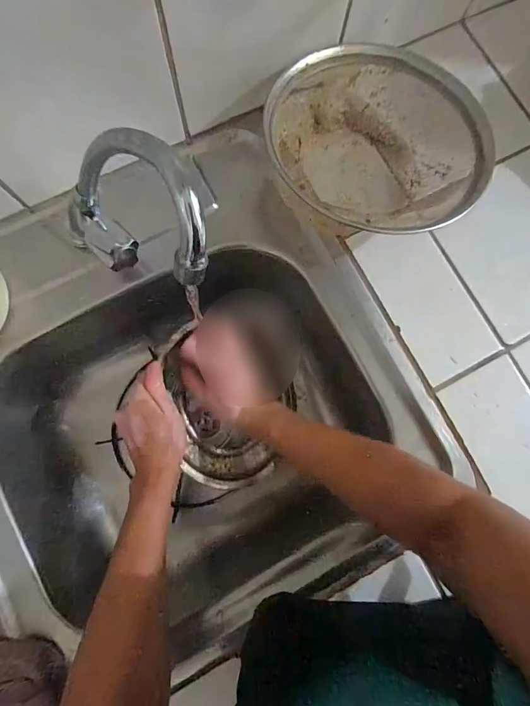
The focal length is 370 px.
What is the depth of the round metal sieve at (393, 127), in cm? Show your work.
Opposite edges: (265, 139), (494, 139)
True span ~ 26.2 cm
Span in the image = 494 - 265 = 229 px
Depth = focal length * true span / span in the image = 370 * 26.2 / 229 = 42.3 cm
